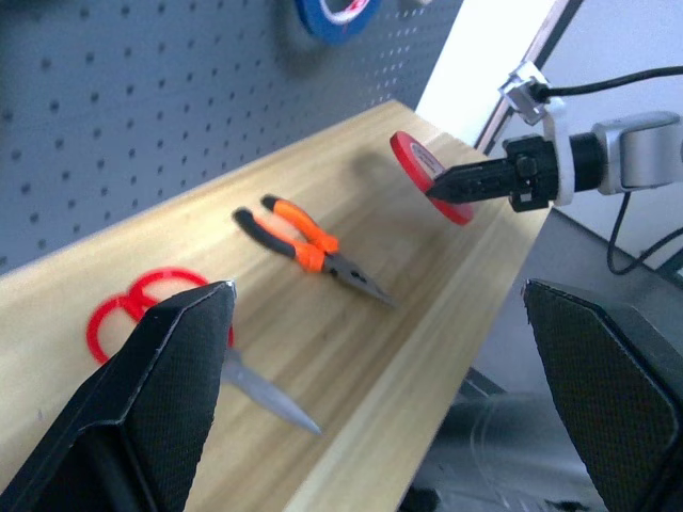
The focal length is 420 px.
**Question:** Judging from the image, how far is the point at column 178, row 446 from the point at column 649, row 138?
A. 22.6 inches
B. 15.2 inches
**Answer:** B.

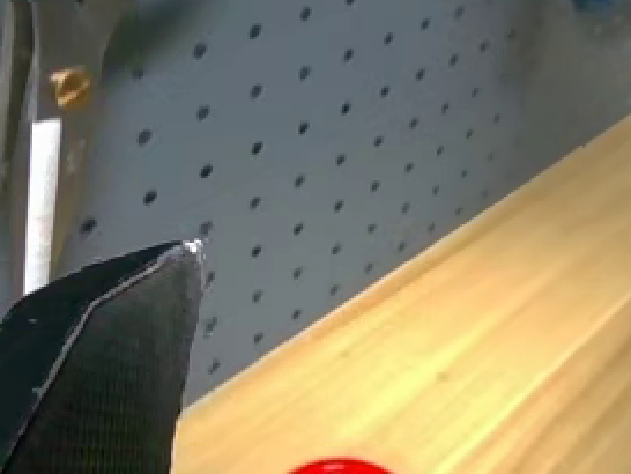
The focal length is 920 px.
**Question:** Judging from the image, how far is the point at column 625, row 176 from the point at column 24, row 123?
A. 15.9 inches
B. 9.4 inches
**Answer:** A.

